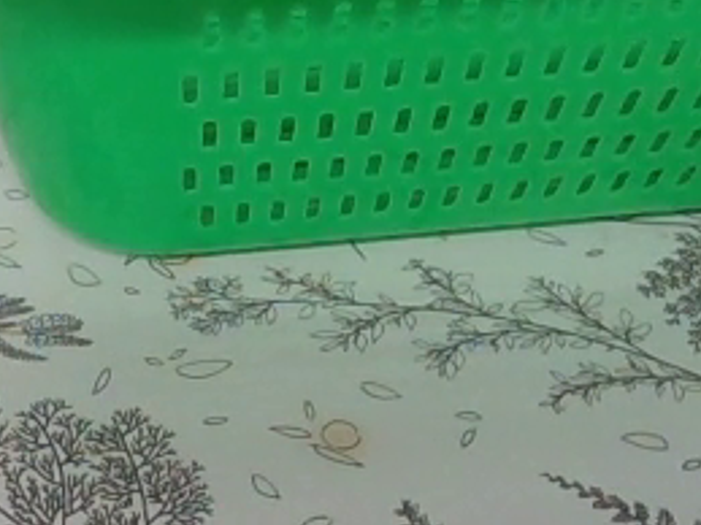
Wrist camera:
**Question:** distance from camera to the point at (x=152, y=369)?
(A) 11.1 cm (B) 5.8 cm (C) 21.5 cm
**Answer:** C

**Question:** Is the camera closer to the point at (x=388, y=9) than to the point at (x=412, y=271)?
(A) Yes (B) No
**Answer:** A

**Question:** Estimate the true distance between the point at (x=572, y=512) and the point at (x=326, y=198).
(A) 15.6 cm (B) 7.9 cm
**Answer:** B

